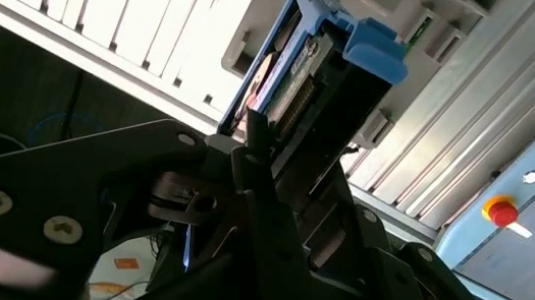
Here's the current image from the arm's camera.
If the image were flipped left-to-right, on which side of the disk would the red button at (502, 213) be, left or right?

left

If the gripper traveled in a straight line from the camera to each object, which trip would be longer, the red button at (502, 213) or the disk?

the red button

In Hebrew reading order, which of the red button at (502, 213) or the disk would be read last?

the disk

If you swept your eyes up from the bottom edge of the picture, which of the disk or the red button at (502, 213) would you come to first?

the red button

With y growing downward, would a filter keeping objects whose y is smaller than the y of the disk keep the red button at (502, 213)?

no

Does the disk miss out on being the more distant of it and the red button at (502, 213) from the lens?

yes

